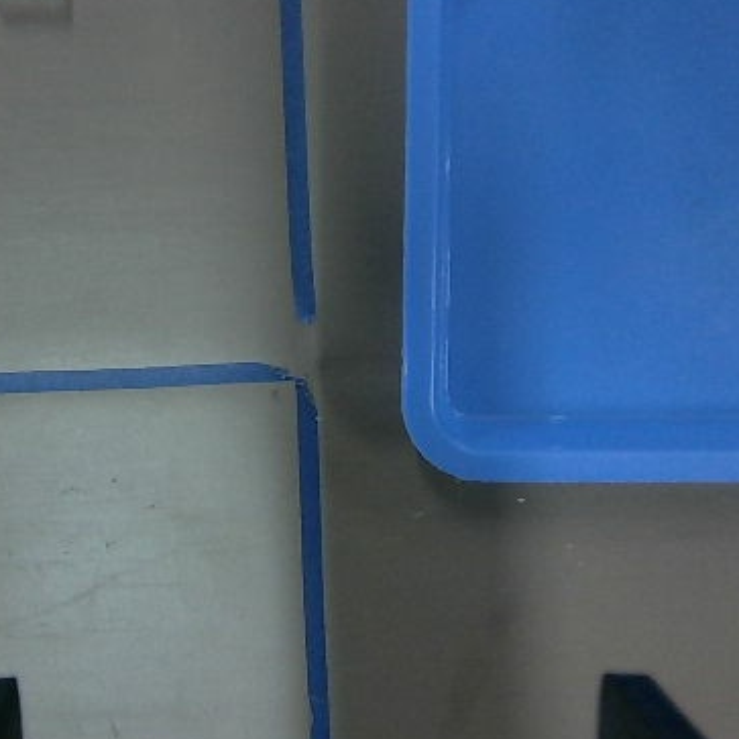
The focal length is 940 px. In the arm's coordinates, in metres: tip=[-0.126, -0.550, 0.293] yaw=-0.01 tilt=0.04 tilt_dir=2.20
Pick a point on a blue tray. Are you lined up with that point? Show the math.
Blue tray: pixel (646, 243)
Going straight down, the gripper lands at: (287, 414)
Error right in the image ≈ 0.170 m
Error up in the image ≈ 0.079 m
Image right, in the arm's axes = (cos(yaw), sin(yaw)) = (cos(-0.01), sin(-0.01)) = (1.000, -0.010)
Image up, in the arm's axes = (-sin(yaw), cos(yaw)) = (0.010, 1.000)
Move = error right × image right + error up × image up = 0.170 × (1.000, -0.010) + 0.079 × (0.010, 1.000) = (0.171, 0.077) m
New position = tip + move = (-0.126, -0.550) + (0.171, 0.077) = (0.045, -0.473) m
Distance to move = √(0.171² + 0.077²) = 0.188 m
Lined up (within 0.02 m)? 0.188 ≥ 0.02, so no
